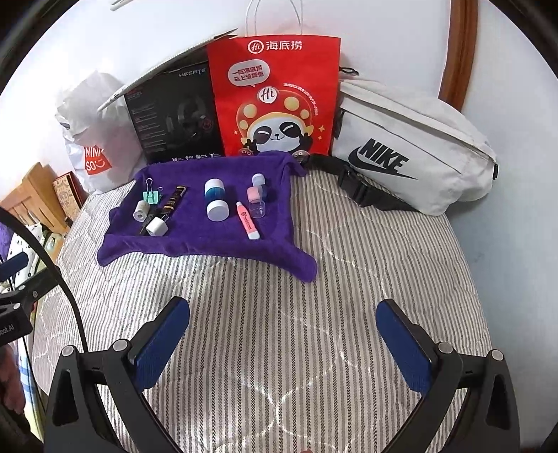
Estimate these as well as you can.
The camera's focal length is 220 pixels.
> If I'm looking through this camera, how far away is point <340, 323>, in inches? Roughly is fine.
10 in.
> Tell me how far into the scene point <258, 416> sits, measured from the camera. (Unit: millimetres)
177 mm.
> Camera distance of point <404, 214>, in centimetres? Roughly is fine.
36 cm.
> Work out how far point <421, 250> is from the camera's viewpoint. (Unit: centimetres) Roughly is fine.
31 cm.
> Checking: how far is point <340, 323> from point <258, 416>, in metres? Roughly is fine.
0.16 m.
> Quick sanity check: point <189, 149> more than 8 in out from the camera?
Yes.
